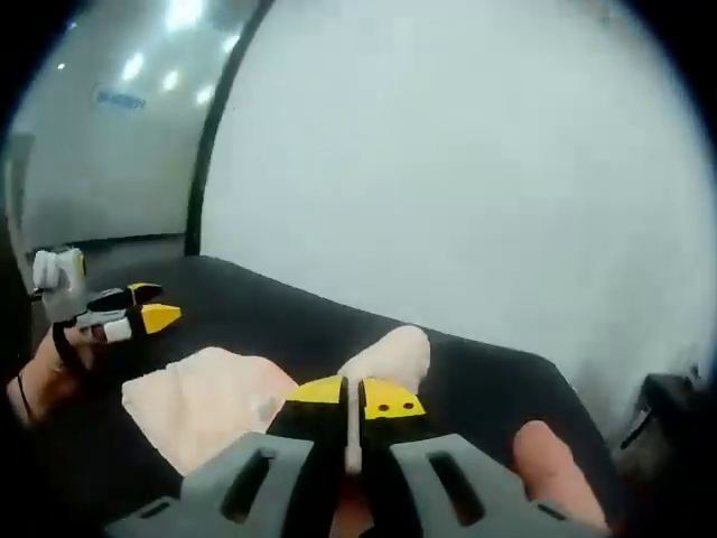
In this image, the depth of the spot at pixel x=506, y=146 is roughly 42.7 centimetres.
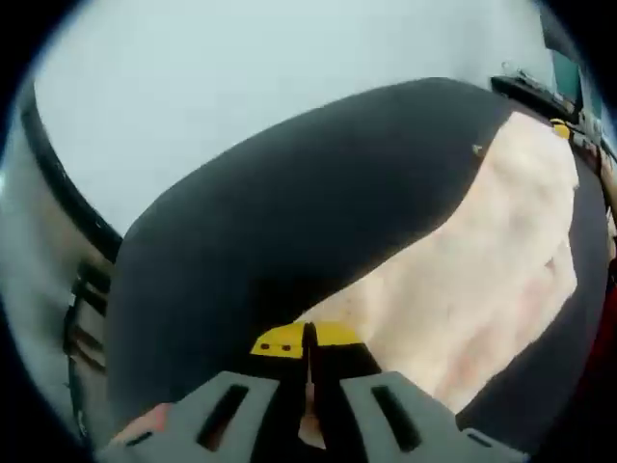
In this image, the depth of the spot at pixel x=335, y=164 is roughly 24.3 centimetres.
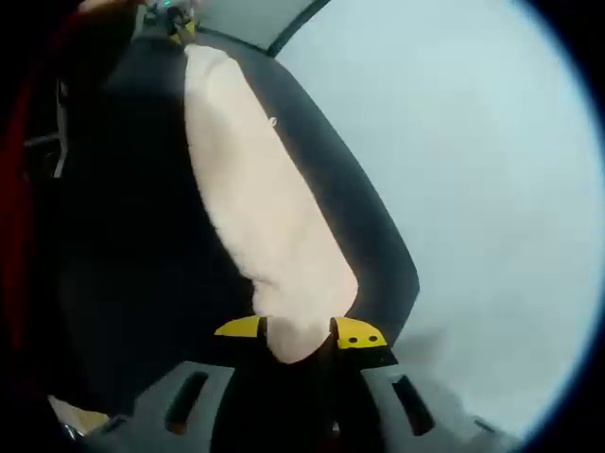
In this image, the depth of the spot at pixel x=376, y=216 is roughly 47.4 centimetres.
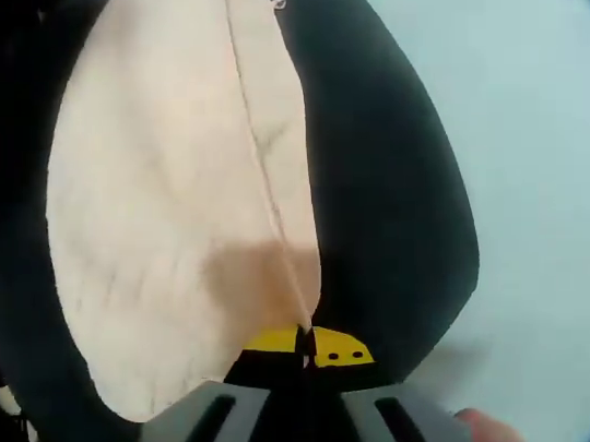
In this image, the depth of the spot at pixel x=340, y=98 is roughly 20.7 centimetres.
